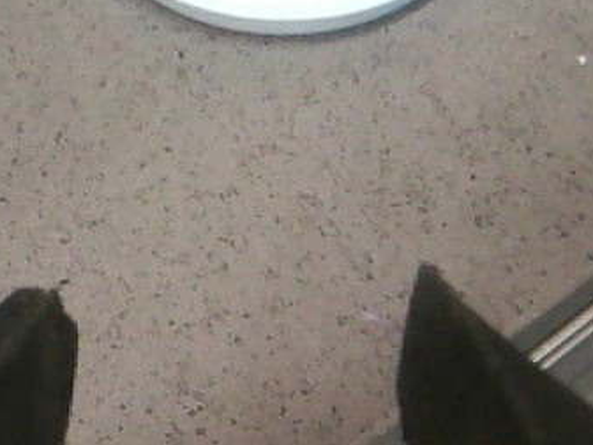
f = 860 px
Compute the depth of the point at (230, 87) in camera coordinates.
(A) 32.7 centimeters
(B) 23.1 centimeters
(A)

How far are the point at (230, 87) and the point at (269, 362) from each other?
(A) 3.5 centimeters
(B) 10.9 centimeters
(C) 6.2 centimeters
(B)

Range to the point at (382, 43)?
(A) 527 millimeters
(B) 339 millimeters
(B)

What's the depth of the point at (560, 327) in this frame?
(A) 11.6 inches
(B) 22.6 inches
(A)

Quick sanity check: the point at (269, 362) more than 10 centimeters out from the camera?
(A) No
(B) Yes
(B)

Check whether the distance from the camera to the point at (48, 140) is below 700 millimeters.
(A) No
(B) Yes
(B)

